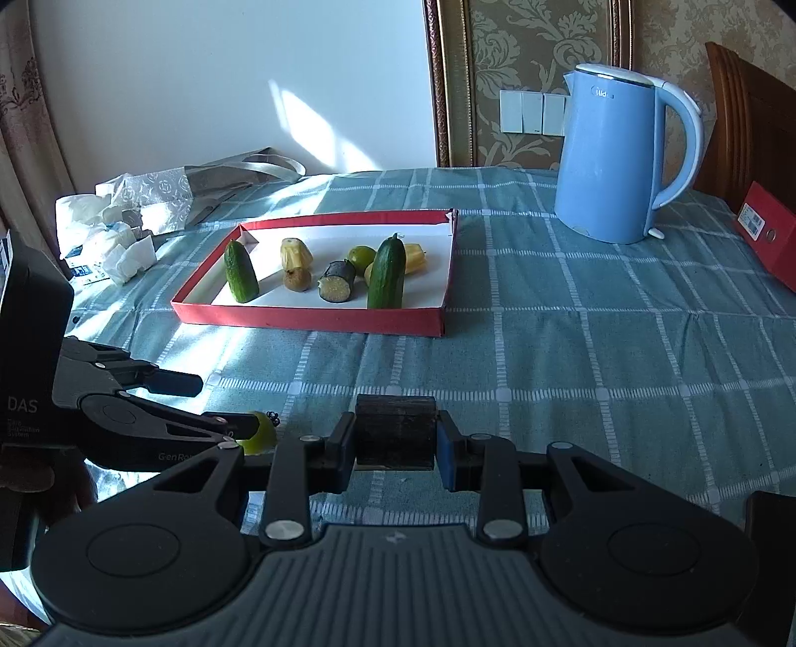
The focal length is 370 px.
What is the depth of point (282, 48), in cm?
63.1
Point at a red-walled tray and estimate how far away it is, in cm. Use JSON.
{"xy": [418, 225], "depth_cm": 46.4}
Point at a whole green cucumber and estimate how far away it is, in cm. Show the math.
Location: (385, 290)
Endpoints: (371, 269), (404, 273)
Apparent size = √((404 − 371)² + (273 − 269)²) = 33 px
Actual size ≈ 3.2 cm
Depth = focal length × actual size / apparent size = 370 × 3.2 / 33 = 35.9 cm
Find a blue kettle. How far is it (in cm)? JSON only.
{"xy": [609, 194], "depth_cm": 39.8}
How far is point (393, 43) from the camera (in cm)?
60.9
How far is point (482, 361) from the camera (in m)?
0.319
